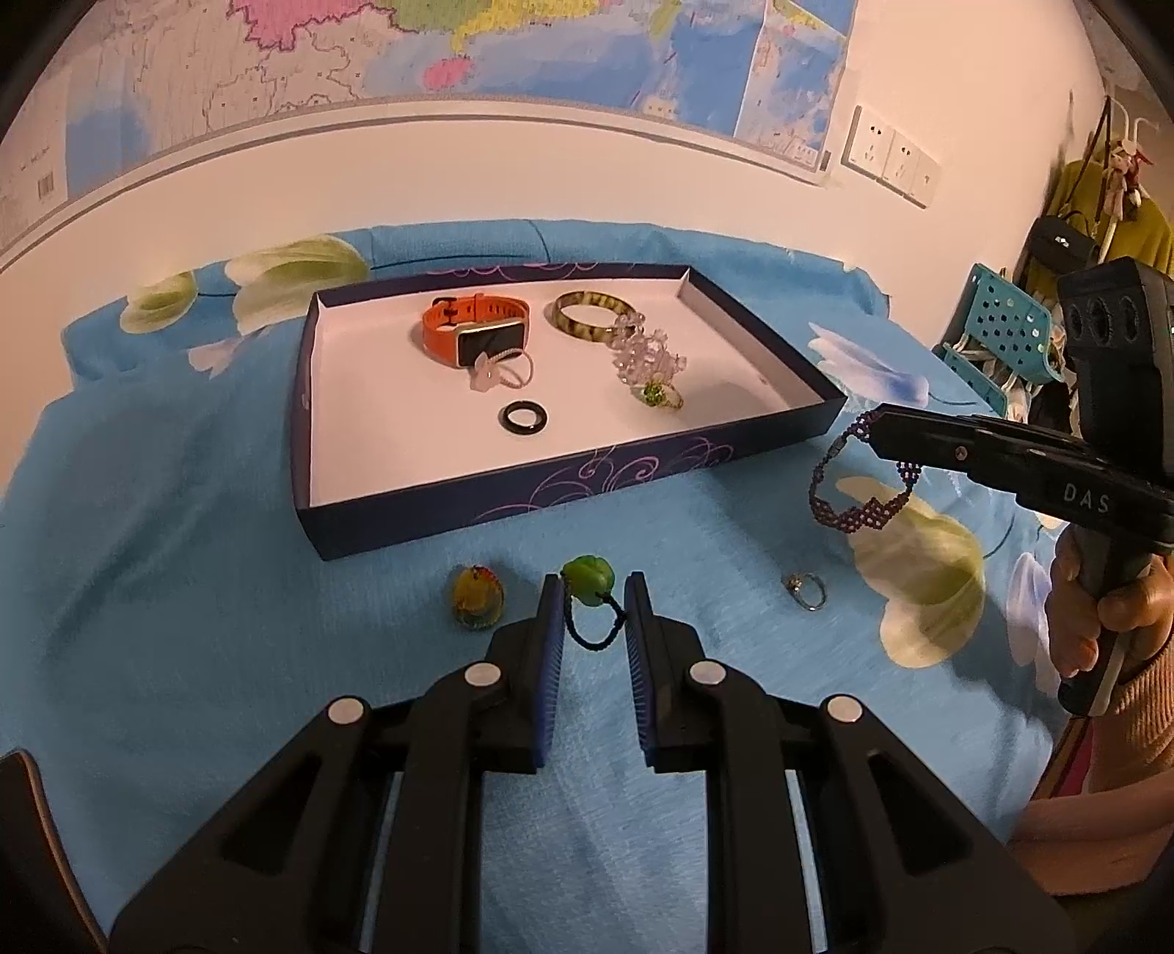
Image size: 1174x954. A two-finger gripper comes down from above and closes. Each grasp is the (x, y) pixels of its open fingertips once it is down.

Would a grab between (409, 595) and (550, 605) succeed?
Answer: Yes

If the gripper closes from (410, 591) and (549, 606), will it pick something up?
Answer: Yes

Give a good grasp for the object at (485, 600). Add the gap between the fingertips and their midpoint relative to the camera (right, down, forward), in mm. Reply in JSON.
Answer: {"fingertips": [[426, 591], [531, 606]], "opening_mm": 38, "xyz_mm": [-40, 45, 152]}

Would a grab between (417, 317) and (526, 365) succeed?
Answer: Yes

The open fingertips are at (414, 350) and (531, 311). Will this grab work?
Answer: Yes

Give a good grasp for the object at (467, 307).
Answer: [[404, 339], [544, 344]]

